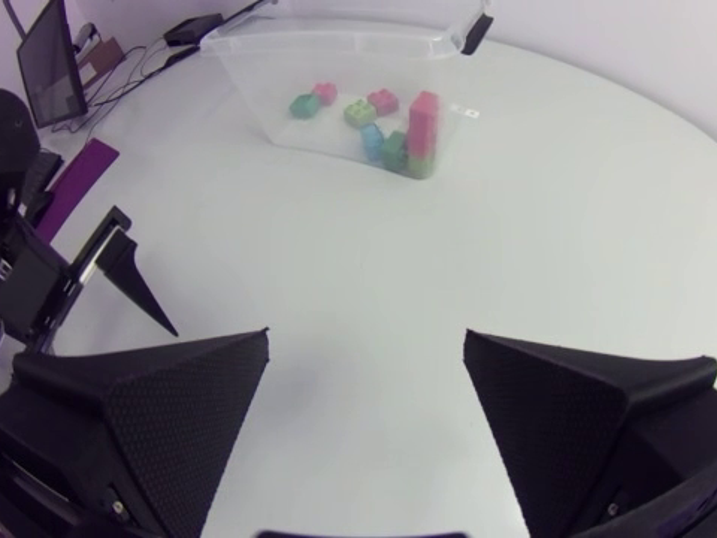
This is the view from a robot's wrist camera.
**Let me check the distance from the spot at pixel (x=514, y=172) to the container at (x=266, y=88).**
29.4 cm

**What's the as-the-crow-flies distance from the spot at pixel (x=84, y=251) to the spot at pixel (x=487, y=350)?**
24.6 cm

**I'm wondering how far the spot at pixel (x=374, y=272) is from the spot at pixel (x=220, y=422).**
24.8 cm

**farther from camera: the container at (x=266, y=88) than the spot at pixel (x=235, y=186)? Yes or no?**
No

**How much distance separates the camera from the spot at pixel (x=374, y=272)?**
31.6 cm

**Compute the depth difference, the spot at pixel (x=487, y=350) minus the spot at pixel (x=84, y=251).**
-8.8 cm

